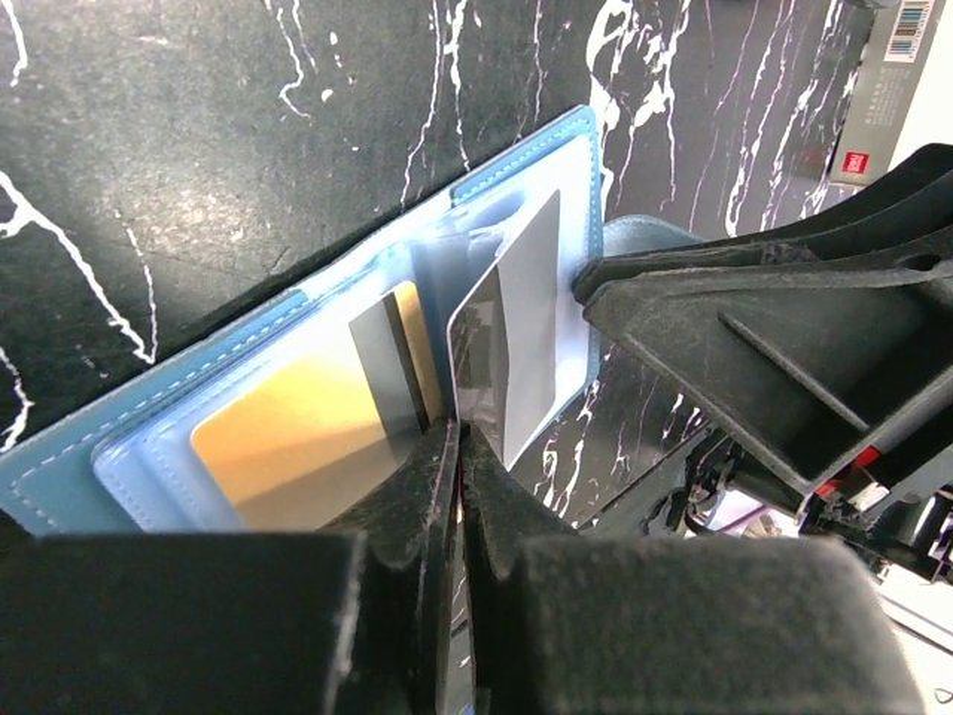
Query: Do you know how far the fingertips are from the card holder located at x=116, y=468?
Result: Roughly 79 mm
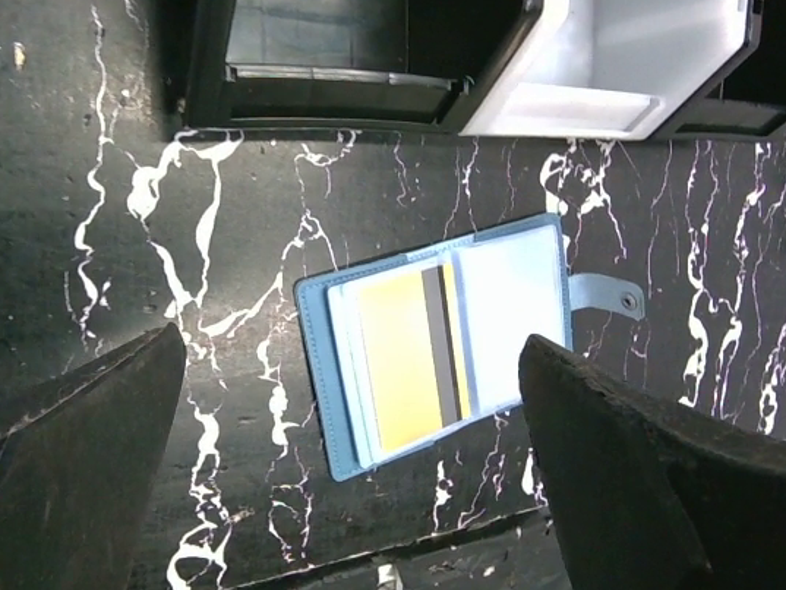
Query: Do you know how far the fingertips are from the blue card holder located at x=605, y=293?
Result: Roughly 227 mm
